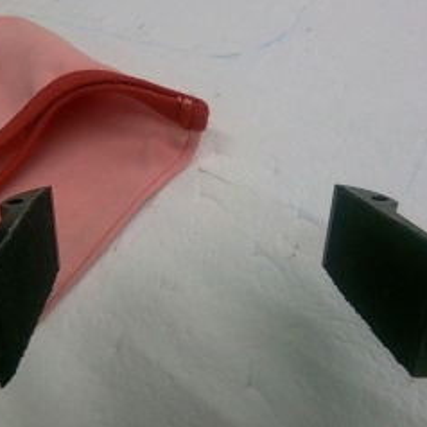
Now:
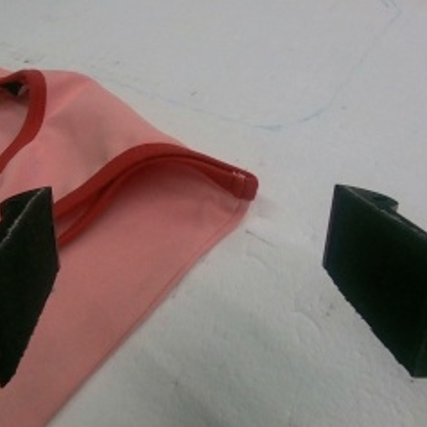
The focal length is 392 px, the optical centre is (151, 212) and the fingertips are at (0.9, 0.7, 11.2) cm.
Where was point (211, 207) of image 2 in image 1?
[157, 144]
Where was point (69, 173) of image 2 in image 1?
out of view
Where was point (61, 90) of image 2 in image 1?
out of view
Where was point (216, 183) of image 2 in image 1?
[160, 114]
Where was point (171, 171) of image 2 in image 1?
[108, 102]
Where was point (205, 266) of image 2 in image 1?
[151, 211]
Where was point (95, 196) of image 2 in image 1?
[21, 137]
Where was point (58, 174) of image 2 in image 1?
out of view
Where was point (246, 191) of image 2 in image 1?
[195, 119]
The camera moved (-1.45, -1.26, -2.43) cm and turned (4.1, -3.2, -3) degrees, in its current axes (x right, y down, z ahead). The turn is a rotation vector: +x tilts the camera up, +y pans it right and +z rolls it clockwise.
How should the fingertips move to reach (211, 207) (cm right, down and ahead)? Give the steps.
In image 1: (157, 144)
Lens distortion: small
Without the rotation = (157, 144) rotated by (-4.1, 3.2, 3) degrees = (182, 173)
Shift in y = 173 - 207 = -34 px
Pixels from centre = 173 - 212 = -39 px
Depth = (focal length * move down - pixels from centre * move ahead) / shift = (392 * (-1.26) - (-39) * (-2.43)) / (-34) = (-493.92 - 94.77) / (-34) = -588.69 / (-34) = 17.3 cm
Right of the camera = (x - centre x) * depth / focal length = (211 - 151) * 17.3 / 392 = 2.6 cm
Down from the camera = (y - centre y) * depth / focal length = (207 - 212) * 17.3 / 392 = -0.2 cm
From the fingertips = (right, down, depth) - fingertips = (2.6, -0.2, 17.3) - (0.9, 0.7, 11.2) = (1.7, -0.9, 6.1) cm
Between the fingers? no
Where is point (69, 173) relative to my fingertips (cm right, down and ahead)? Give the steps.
In image 1: out of view, so can't triangulate
Depth by eye ~ 19.6 cm
Right of the camera = (x - centre x) * depth / focal length = (69 - 151) * 19.6 / 392 = -4.1 cm
Down from the camera = (y - centre y) * depth / focal length = (173 - 212) * 19.6 / 392 = -2.0 cm
From the fingertips = (right, down, depth) - fingertips = (-4.1, -2.0, 19.6) - (0.9, 0.7, 11.2) = (-5.0, -2.7, 8.4) cm
Between the fingers? no
